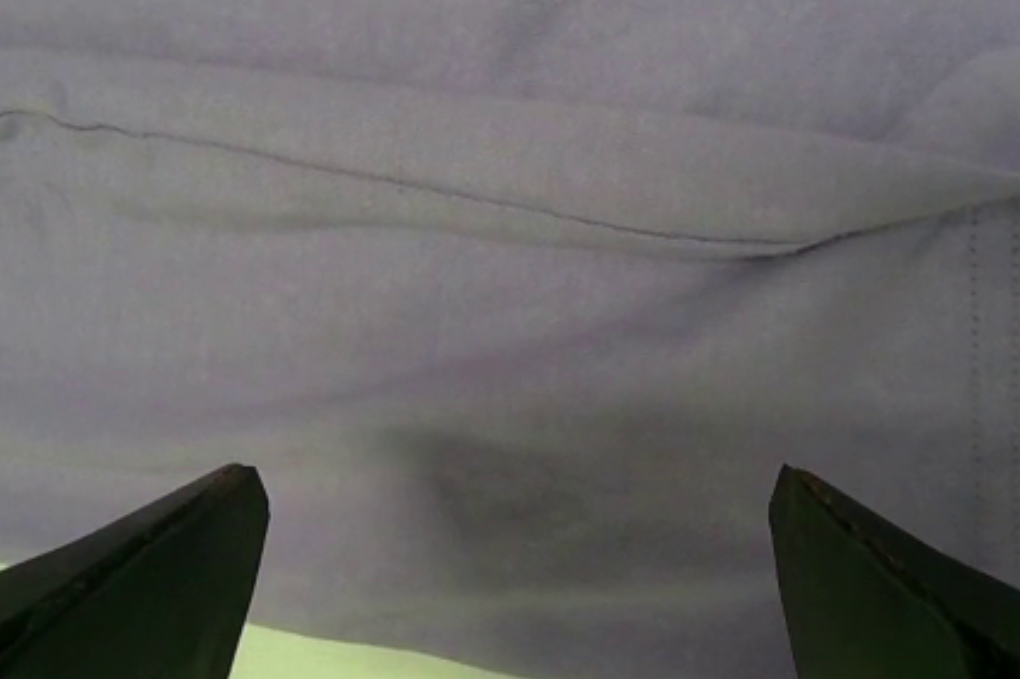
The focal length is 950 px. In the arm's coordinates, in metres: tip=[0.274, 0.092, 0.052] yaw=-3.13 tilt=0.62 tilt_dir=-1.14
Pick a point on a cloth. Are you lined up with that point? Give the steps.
Cloth: at (520, 170)
Going straight down, the gripper lands at: (583, 404)
Error right in the picture ≈ -0.012 m
Error up in the picture ≈ 0.045 m
Picture right, in the arm's axes = (cos(yaw), sin(yaw)) = (cos(-3.13), sin(-3.13)) = (-1.000, -0.012)
Picture up, in the arm's axes = (-sin(yaw), cos(yaw)) = (0.012, -1.000)
Move = error right * picture right + error up * picture up = -0.012 * (-1.000, -0.012) + 0.045 * (0.012, -1.000) = (0.013, -0.045) m
Target = tip + move = (0.274, 0.092) + (0.013, -0.045) = (0.287, 0.047) m
Length of the move = sqrt(0.013^2 + (-0.045)^2) = 0.047 m
Lined up (within 0.02 m)? 0.047 >= 0.02, so no
